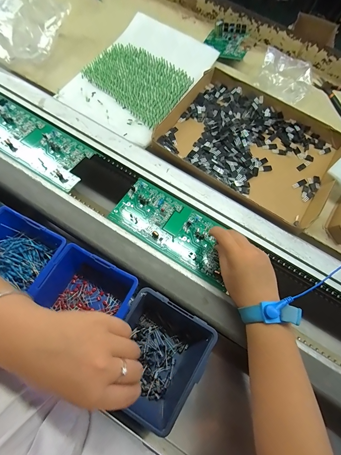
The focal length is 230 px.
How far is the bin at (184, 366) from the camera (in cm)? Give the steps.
Edge pixels: (183, 309), (124, 413)
Physical size ~ 16.3 cm
Size in pixels = sqrt((183 - 124)**2 + (413 - 309)**2) = 120 px
Distance = focal length * physical size / size in pixels = 230 * 16.3 / 120 = 31.2 cm
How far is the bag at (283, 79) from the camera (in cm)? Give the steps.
Edge pixels: (261, 67), (310, 88)
Physical size ~ 10.7 cm
Size in pixels = sqrt((310 - 261)**2 + (88 - 67)**2) = 53 px
Distance = focal length * physical size / size in pixels = 230 * 10.7 / 53 = 46.4 cm
